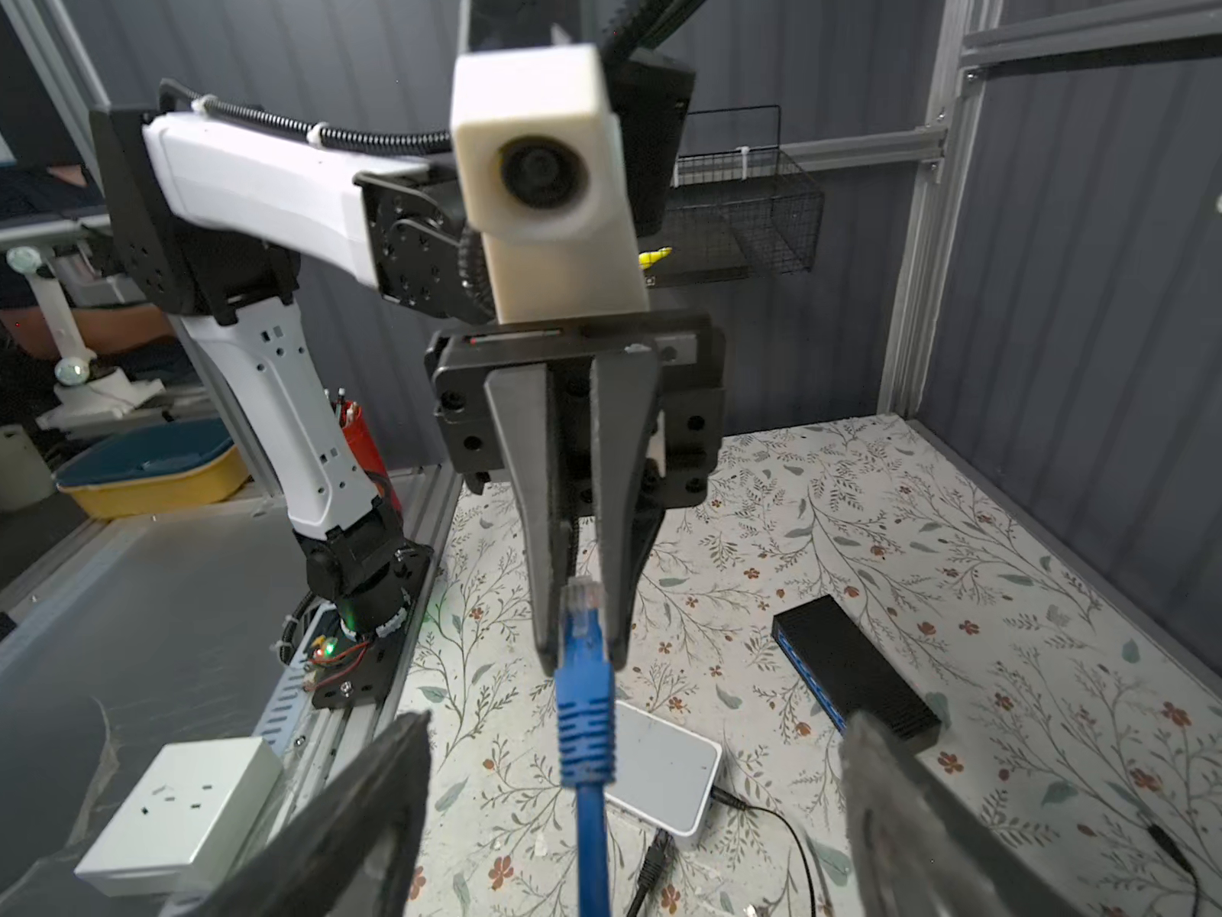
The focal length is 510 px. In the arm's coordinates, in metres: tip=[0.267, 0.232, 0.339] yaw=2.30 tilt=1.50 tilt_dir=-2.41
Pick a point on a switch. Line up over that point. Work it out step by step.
Switch: at (855, 675)
Where the gripper would land: below the picture
Gap right in the picture ≈ 0.182 m
Gap up in the picture ≈ 0.229 m
Picture right, in the arm's axes = (cos(yaw), sin(yaw)) = (cos(2.30), sin(2.30)) = (-0.666, 0.746)
Picture up, in the arm's axes = (-sin(yaw), cos(yaw)) = (-0.746, -0.666)
Move = gap right × picture right + gap up × picture up = 0.182 × (-0.666, 0.746) + 0.229 × (-0.746, -0.666) = (-0.292, -0.017) m
New position = tip + move = (0.267, 0.232) + (-0.292, -0.017) = (-0.025, 0.215) m
Length of the move = √((-0.292)² + (-0.017)²) = 0.292 m
Lined up already (within 0.02 m)? 0.292 ≥ 0.02, so no
